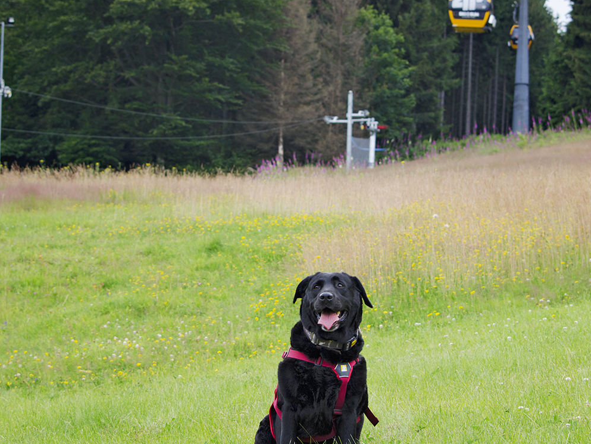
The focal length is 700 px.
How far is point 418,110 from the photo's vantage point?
57.5 metres

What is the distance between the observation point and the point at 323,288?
159 inches

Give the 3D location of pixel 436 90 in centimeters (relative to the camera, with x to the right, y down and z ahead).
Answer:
(1148, -1071, 5640)

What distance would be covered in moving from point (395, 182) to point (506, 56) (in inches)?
2013

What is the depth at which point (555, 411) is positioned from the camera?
4346 mm

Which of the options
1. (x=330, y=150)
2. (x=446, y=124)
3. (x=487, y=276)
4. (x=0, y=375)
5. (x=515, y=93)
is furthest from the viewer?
(x=446, y=124)

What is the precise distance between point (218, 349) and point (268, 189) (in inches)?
417

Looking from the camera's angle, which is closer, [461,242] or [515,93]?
[461,242]

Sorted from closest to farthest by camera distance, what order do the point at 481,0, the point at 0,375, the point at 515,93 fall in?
the point at 0,375 < the point at 481,0 < the point at 515,93

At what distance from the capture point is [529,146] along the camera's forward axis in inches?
1258

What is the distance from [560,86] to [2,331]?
4389 centimetres

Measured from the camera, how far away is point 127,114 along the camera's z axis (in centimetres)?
4254

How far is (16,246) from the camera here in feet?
48.7

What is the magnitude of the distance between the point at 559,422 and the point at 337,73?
150ft

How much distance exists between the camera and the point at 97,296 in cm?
1218

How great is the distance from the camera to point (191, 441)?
4987mm

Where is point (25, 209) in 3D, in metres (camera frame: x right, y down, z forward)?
(-7.19, -0.34, 19.11)

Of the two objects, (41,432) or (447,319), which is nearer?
(41,432)

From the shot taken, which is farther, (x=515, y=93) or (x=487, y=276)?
(x=515, y=93)

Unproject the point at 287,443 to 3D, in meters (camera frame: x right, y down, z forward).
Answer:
(-0.04, 1.21, 3.89)

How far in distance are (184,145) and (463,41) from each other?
1257 inches

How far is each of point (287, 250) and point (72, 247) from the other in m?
4.60

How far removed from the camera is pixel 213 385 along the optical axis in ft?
23.7
